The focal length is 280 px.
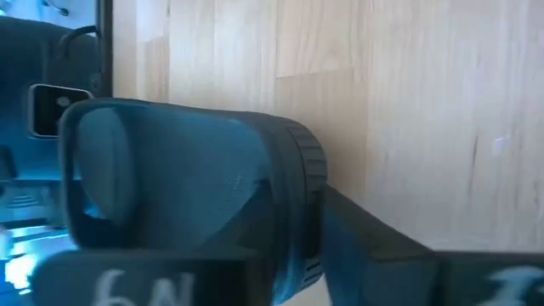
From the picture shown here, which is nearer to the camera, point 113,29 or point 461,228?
point 461,228

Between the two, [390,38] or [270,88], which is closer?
[390,38]

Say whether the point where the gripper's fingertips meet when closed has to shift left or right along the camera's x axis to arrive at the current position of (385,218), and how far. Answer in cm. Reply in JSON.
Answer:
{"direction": "right", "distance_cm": 3.3}

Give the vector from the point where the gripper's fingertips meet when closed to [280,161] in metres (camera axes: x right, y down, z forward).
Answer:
(-0.007, -0.015, -0.015)

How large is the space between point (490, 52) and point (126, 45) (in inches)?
9.55

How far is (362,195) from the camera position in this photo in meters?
0.108

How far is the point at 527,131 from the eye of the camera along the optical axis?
7.8cm

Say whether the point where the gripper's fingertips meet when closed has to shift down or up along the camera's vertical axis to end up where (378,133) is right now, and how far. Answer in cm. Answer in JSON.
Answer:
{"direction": "up", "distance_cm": 2.6}

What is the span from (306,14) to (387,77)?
48 millimetres

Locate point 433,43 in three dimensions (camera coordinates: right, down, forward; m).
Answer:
(0.056, -0.037, 0.092)

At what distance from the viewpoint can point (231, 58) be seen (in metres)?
0.151

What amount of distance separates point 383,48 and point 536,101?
49mm

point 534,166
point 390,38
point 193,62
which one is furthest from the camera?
point 193,62

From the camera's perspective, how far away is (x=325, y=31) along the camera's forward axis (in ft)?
0.382

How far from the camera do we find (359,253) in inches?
2.64

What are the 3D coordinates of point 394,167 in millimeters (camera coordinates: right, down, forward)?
(46, 6, 100)

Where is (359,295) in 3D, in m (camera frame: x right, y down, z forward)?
(0.022, 0.036, 0.068)

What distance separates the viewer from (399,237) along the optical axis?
0.212 ft

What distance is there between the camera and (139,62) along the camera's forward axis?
21.2cm

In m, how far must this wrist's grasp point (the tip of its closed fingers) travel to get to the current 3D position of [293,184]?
0.018

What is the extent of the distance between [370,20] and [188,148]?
10.4 centimetres

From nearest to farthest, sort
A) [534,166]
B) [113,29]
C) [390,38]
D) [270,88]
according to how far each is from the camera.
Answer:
[534,166]
[390,38]
[270,88]
[113,29]

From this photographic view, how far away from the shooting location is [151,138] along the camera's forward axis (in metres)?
0.158

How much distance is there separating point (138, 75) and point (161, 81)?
1.29 inches

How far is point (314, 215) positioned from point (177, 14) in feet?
0.533

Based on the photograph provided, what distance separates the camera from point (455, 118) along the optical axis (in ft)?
0.291
